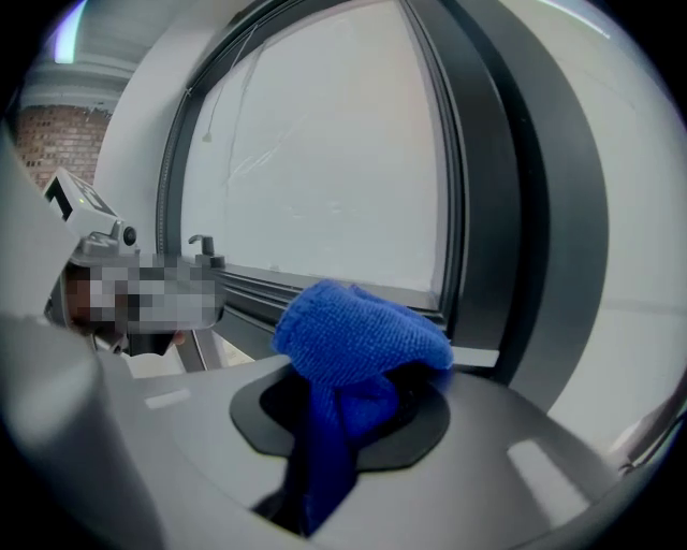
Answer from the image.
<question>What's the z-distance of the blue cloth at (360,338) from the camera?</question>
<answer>About 6.5 cm.</answer>
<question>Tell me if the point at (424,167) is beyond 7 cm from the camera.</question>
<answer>Yep.</answer>
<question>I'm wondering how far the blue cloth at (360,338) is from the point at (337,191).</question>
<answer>About 18.1 cm.</answer>
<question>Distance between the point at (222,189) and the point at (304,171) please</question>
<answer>About 23.9 cm.</answer>
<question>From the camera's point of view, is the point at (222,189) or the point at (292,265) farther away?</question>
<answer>The point at (222,189).</answer>
